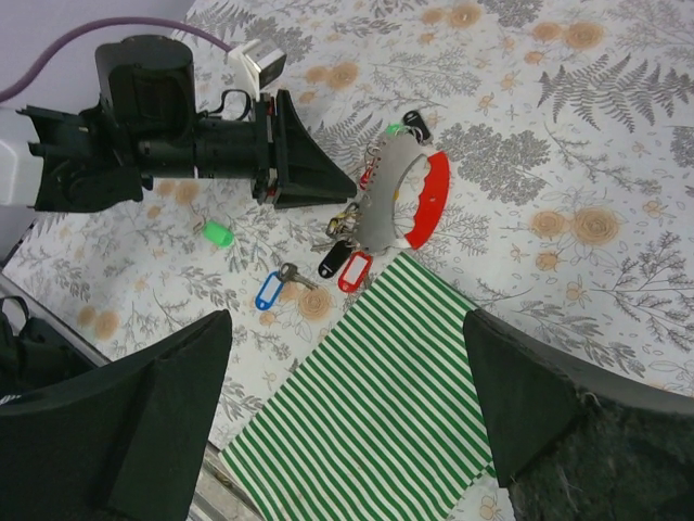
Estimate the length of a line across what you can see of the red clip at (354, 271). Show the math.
True span ≈ 4.7 cm
Endpoints: (344, 291), (365, 254)
Apparent span = sqrt((365 - 344)^2 + (291 - 254)^2) = 43 px
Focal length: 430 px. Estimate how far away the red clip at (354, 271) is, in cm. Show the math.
Depth = focal length * true span / apparent span = 430 * 4.7 / 43 = 47.0 cm
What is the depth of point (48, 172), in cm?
31.7
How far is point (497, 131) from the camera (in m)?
0.467
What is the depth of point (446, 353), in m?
0.393
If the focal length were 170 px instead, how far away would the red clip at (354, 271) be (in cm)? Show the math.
Depth = focal length * true span / apparent span = 170 * 4.7 / 43 = 18.6 cm
